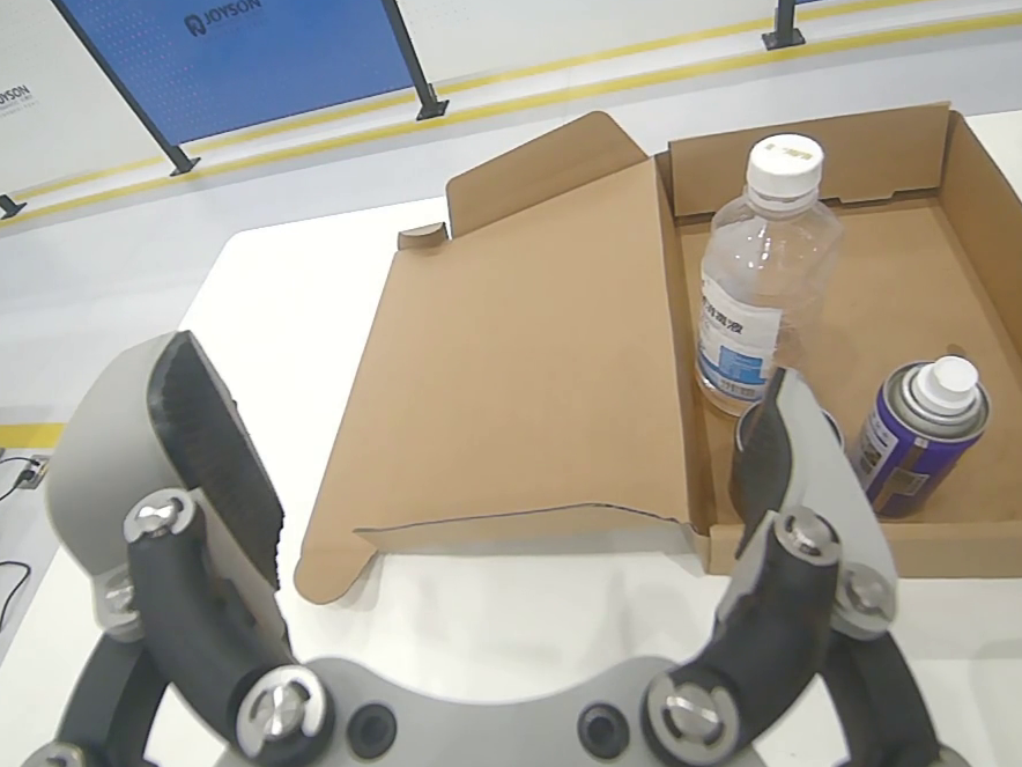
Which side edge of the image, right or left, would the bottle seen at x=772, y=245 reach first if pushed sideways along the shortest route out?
right
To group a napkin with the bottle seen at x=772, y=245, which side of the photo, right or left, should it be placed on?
right
